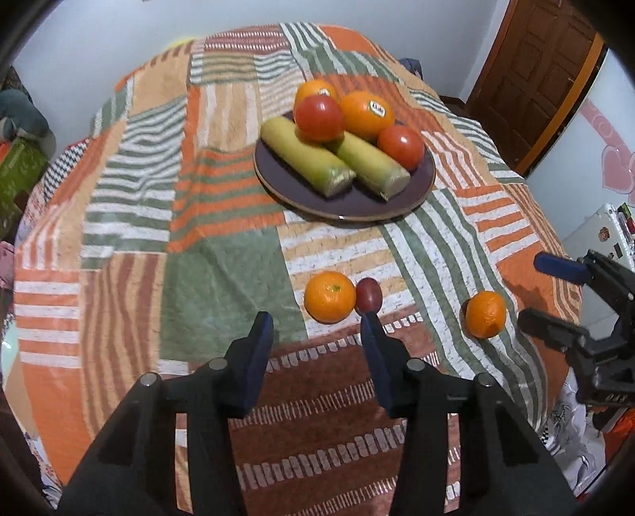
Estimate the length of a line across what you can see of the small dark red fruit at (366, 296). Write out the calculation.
Physical size ≈ 1.8 cm
Opposite edges: (356, 296), (382, 296)
Size in the image = 382 - 356 = 26 px
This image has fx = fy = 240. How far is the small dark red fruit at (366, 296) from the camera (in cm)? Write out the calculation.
Distance = focal length × physical size / size in the image = 240 × 1.8 / 26 = 16.6 cm
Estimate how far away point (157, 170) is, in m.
0.242
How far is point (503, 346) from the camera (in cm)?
15.2
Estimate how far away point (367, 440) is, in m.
0.119
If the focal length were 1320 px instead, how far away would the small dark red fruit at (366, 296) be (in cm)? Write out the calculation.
Distance = focal length × physical size / size in the image = 1320 × 1.8 / 26 = 91.4 cm
